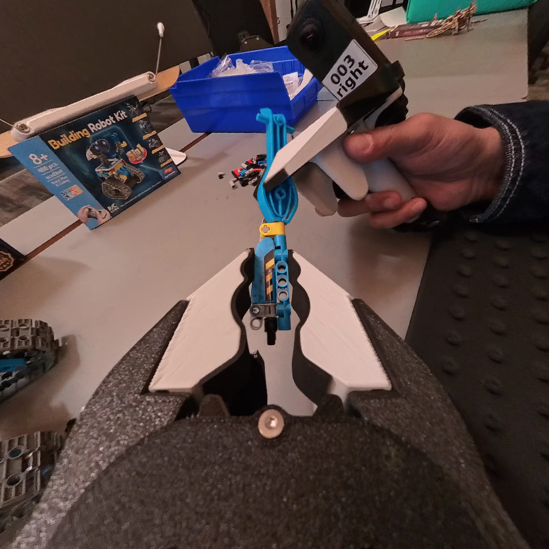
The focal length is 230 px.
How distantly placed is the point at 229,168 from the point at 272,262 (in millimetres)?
360

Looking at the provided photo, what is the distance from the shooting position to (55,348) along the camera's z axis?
0.755ft

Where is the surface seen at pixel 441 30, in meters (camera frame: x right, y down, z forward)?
(0.542, -0.795, 0.750)

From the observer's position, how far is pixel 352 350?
7.3 cm

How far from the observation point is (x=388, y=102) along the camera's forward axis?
17.1 centimetres

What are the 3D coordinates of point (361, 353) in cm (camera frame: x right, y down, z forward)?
(2.7, 2.5, 7.2)

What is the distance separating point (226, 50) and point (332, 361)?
1.557 metres

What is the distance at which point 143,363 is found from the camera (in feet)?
0.224

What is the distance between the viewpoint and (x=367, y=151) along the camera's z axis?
15.2 cm

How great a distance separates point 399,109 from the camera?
0.669 ft

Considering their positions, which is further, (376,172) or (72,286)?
(72,286)

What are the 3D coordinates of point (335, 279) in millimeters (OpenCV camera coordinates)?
(63, 5, 235)

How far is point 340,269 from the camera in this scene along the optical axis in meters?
0.241

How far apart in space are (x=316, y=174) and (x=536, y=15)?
1.068 metres

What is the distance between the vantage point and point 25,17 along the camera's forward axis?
0.284m

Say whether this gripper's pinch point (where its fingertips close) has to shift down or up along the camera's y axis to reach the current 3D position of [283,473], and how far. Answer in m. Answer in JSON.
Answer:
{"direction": "down", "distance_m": 0.053}

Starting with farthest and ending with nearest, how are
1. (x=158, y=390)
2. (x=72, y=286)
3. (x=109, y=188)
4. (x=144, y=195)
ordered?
(x=144, y=195)
(x=109, y=188)
(x=72, y=286)
(x=158, y=390)

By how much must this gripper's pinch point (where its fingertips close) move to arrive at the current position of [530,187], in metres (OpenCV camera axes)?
(0.206, -0.056, 0.032)

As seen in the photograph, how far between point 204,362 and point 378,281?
7.86 inches

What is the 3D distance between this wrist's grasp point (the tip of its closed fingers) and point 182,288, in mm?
156

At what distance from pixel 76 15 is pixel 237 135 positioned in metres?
0.279

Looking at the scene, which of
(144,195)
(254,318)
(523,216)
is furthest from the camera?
(144,195)

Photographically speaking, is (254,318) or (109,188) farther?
(109,188)

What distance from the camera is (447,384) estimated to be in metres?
0.147

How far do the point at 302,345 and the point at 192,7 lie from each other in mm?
592

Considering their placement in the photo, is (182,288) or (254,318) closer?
(254,318)

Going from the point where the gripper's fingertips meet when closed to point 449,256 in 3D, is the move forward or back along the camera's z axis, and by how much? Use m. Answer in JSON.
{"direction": "forward", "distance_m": 0.054}
